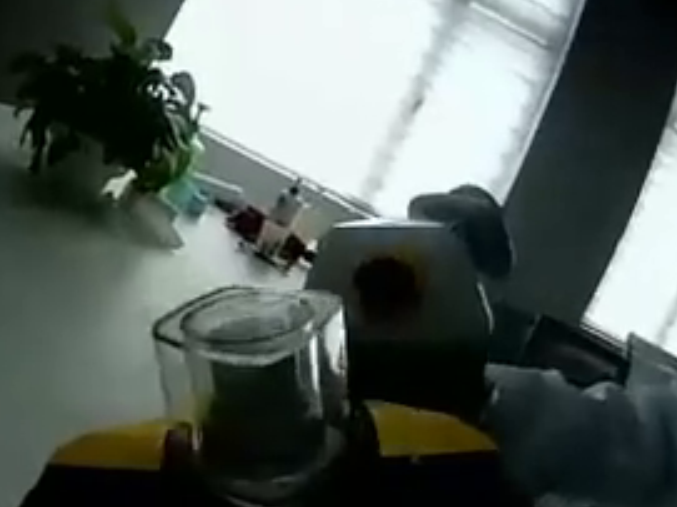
Operator: How far is the surface at (443,186) from me, looking through this camera?
A) 338 centimetres
B) 240 centimetres
Robot: B
Operator: How far is the surface at (455,33) from me, looking through this camera?
A) 351 centimetres
B) 230 centimetres
Robot: B
Operator: How far is the surface at (26,56) from me, looking through this camera?
A) 256 centimetres
B) 140 centimetres
C) 76 centimetres
D) 470 centimetres
Robot: C
Operator: How far is the surface at (293,21) from me, looking through this camera?
A) 230 centimetres
B) 72 centimetres
C) 128 centimetres
Robot: A
Operator: How far is the surface at (148,470) from me, looking through this camera?
A) 3 centimetres
B) 8 centimetres
C) 5 centimetres
Robot: B
